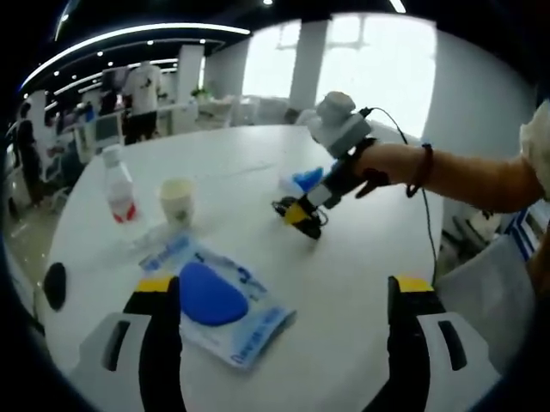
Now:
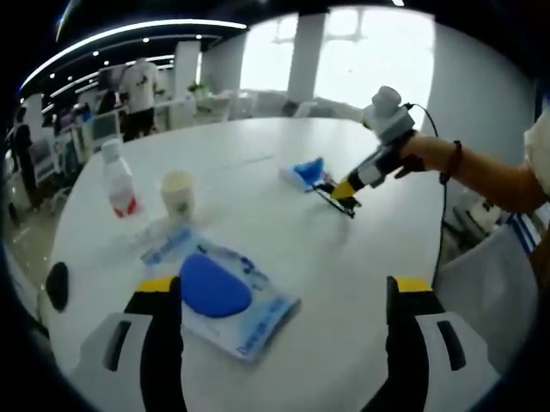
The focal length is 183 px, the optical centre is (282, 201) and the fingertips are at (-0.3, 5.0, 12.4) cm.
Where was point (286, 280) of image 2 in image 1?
[283, 291]
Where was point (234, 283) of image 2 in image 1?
[230, 292]
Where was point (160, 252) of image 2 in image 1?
[158, 259]
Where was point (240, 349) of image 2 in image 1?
[234, 358]
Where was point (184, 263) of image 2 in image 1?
[182, 271]
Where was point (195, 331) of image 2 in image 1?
[191, 339]
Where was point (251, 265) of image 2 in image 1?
[248, 275]
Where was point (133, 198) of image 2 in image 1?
[133, 205]
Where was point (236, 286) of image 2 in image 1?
[233, 295]
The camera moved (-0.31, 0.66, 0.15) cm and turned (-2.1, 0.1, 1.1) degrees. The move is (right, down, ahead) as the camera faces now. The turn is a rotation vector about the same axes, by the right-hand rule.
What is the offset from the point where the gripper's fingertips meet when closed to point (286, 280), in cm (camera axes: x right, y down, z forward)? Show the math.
In image 1: (283, 291)
Lens distortion: small
Without the rotation = (283, 291) rotated by (2.1, -0.1, -1.1) degrees = (284, 283)
Parallax in y = 283 − 280 = 3 px, too small to triangulate
Estimated depth ≈ 23.7 cm
Right of the camera ≈ 0.5 cm
Down from the camera ≈ 11.0 cm
Offset = (right, down, depth) − fingertips = (0.5, 11.0, 23.7) − (-0.3, 5.0, 12.4) = (0.8, 6.0, 11.3) cm
If I closed now, would that point be between the fingertips? no
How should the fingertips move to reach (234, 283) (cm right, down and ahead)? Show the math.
In image 1: (230, 292)
Lens distortion: too large to triangulate
Estimated depth ≈ 21.1 cm
Right of the camera ≈ -6.2 cm
Down from the camera ≈ 10.6 cm
Offset = (right, down, depth) − fingertips = (-6.2, 10.6, 21.1) − (-0.3, 5.0, 12.4) = (-5.9, 5.6, 8.7) cm
If I closed now, would that point be between the fingertips? no
